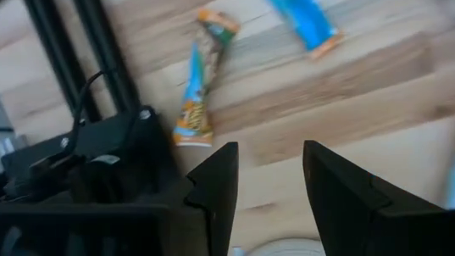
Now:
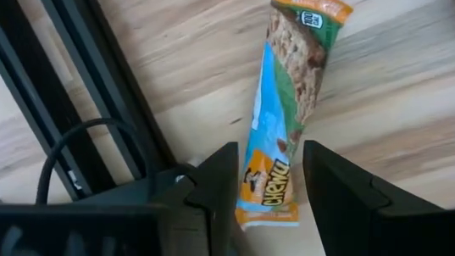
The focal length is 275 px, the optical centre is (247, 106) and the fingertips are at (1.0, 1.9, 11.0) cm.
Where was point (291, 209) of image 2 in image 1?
[208, 138]
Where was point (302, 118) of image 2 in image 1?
[209, 79]
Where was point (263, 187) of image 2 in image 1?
[188, 117]
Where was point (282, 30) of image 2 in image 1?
[201, 33]
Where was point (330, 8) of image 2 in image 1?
[228, 24]
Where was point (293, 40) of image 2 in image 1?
[206, 39]
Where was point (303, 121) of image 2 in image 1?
[209, 80]
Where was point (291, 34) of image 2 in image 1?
[205, 36]
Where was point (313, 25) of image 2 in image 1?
[218, 32]
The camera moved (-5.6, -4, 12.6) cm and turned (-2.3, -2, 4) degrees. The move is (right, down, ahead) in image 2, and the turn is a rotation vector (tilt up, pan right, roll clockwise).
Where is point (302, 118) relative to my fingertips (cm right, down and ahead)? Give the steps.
Same point in image 1: (209, 79)
Lens distortion: small
With the camera's turn undone = (209, 79) rotated by (2.3, 2, -4) degrees = (216, 70)
Parallax in x = 216 - 302 = -86 px
Pixels from centre = 216 - 247 = -31 px
Depth = (focal length * move right - pixels from centre * move ahead) / parallax = (275 * (-5.6) - (-31) * 12.6) / (-86) = (-1540 - (-390.6)) / (-86) = -1149.4 / (-86) = 13.4 cm
Right of the camera = (x - centre x) * depth / focal length = (302 - 247) * 13.4 / 275 = 2.7 cm
Down from the camera = (y - centre y) * depth / focal length = (118 - 106) * 13.4 / 275 = 0.6 cm
Offset = (right, down, depth) - fingertips = (2.7, 0.6, 13.4) - (1.0, 1.9, 11.0) = (1.7, -1.3, 2.4) cm
Between the fingers? no
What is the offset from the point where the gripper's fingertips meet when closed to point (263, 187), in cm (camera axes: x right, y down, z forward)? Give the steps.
Same point in image 1: (188, 117)
Lens distortion: small
With the camera's turn undone = (188, 117) rotated by (2.3, 2, -4) degrees = (199, 110)
Parallax in y = 110 - 187 = -77 px
Pixels from centre = 110 - 106 = 4 px
Depth = (focal length * move down - pixels from centre * move ahead) / parallax = (275 * (-4) - 4 * 12.6) / (-77) = (-1100 - 50.4) / (-77) = -1150.4 / (-77) = 14.9 cm
Right of the camera = (x - centre x) * depth / focal length = (263 - 247) * 14.9 / 275 = 0.9 cm
Down from the camera = (y - centre y) * depth / focal length = (187 - 106) * 14.9 / 275 = 4.4 cm
Offset = (right, down, depth) - fingertips = (0.9, 4.4, 14.9) - (1.0, 1.9, 11.0) = (-0.1, 2.5, 3.9) cm
Between the fingers? no
